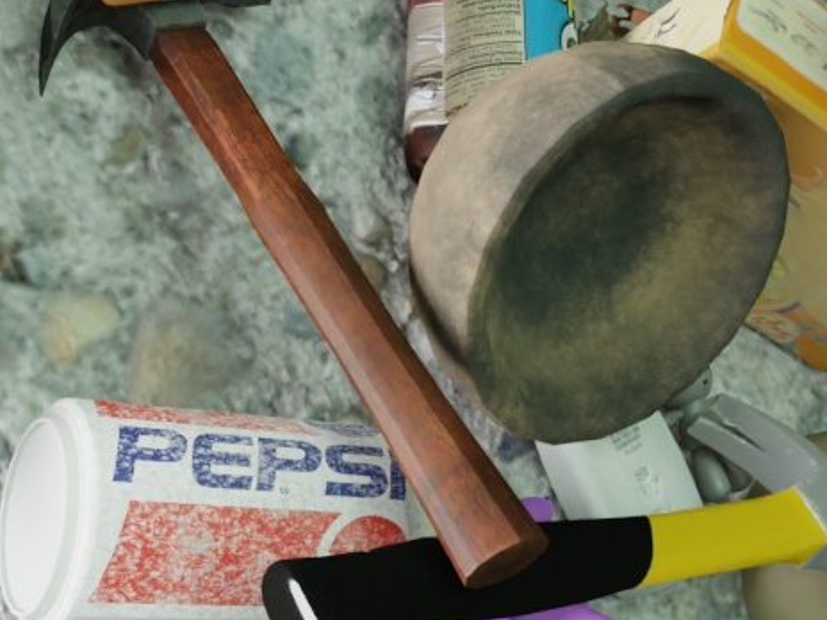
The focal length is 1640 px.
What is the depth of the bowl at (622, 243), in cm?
64.4
